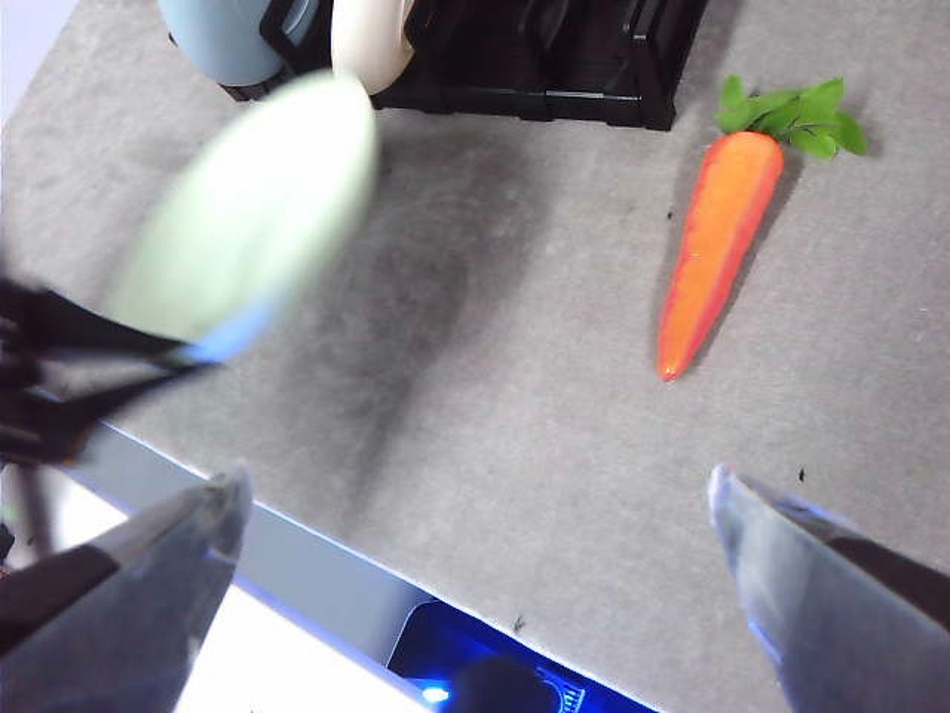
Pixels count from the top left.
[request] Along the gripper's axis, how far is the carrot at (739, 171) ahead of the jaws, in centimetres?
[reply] 24.7 cm
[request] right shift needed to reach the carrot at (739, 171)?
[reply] Yes
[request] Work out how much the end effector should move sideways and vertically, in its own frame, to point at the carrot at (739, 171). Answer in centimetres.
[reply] Right: 13.3 cm, up: 3.4 cm
